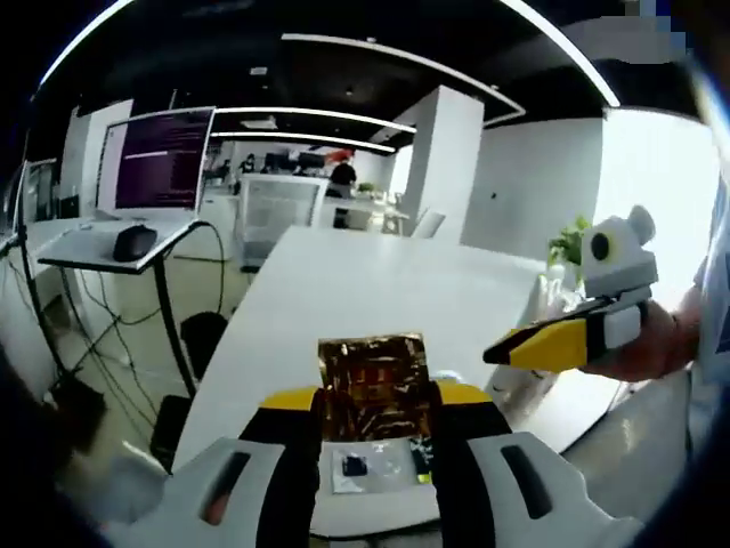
**When you look at this picture and think about how far things are from the camera, which would you say is nearer, the white table at (342, 274) or the potted plant at (567, 242)?**
the white table

**If I drew a straight line from the potted plant at (567, 242) to the white table at (342, 274), how long would it be? Roughly is fine.**
1.1 m

**Which one is farther, camera-wise: point (407, 118) or the gold foil sachet at (374, 383)?**
point (407, 118)

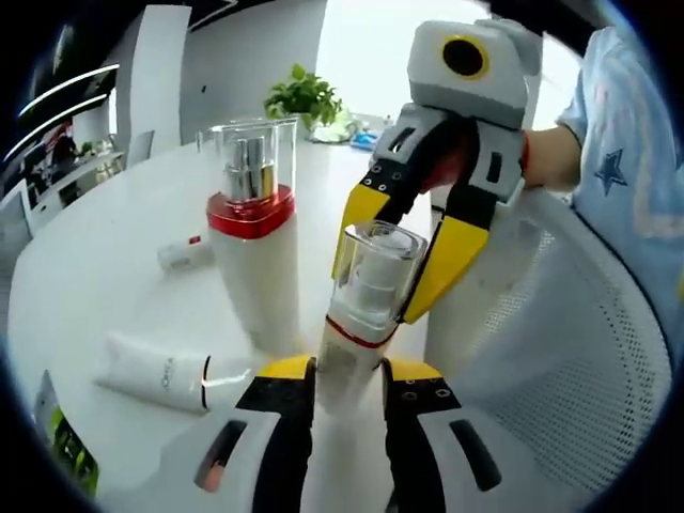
**When you look at this picture and think about how far things are from the camera, which would you say is nearer, point (261, 344) or the small tube at (187, 252)?**
point (261, 344)

**If I drew a straight line from point (353, 366) to the small tube at (187, 252), how long would it be? Roughly is fine.**
0.2 m

**Which one is farther, camera-wise: point (162, 312) or the taller red-collared bottle at (254, 241)?**
point (162, 312)

